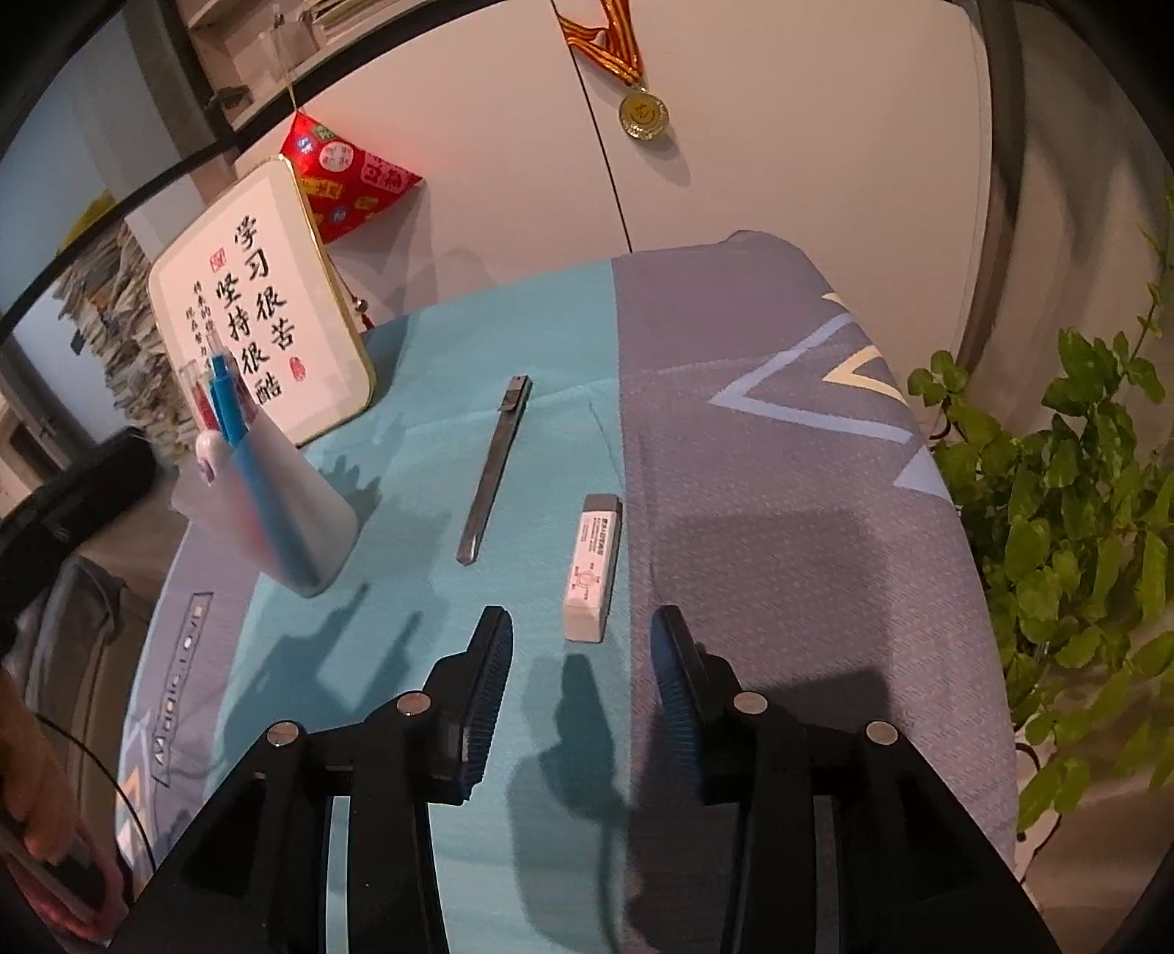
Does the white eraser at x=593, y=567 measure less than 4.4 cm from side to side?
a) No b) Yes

b)

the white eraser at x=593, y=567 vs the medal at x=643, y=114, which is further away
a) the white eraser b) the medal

b)

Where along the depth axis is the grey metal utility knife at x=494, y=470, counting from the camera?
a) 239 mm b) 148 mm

a)

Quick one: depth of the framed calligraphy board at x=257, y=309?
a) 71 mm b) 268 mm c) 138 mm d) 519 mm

b)

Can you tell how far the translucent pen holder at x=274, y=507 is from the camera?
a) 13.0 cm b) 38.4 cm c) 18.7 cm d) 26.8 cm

c)

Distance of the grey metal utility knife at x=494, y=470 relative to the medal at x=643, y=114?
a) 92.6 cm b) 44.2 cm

b)

